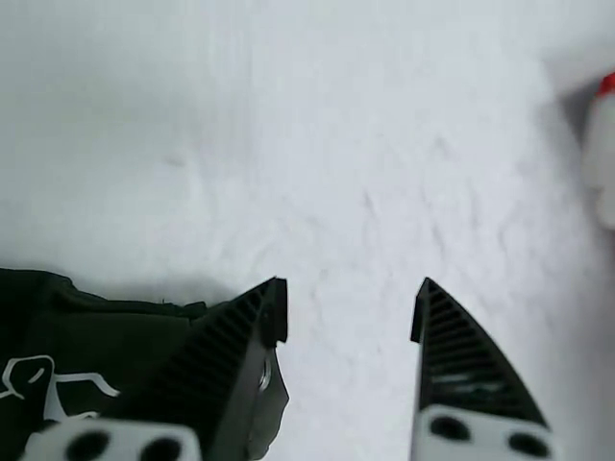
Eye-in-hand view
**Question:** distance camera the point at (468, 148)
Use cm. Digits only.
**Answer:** 21.0

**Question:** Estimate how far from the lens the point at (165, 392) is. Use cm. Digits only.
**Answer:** 8.7

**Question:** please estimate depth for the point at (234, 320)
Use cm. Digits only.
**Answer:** 11.1

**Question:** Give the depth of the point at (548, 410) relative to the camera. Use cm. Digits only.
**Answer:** 23.6

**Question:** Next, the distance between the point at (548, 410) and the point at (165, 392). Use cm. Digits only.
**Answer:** 22.7

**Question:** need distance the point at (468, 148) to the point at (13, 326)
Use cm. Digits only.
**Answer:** 24.4

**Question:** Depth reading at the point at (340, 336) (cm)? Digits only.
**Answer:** 23.1

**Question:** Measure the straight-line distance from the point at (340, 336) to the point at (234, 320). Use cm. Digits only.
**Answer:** 13.0

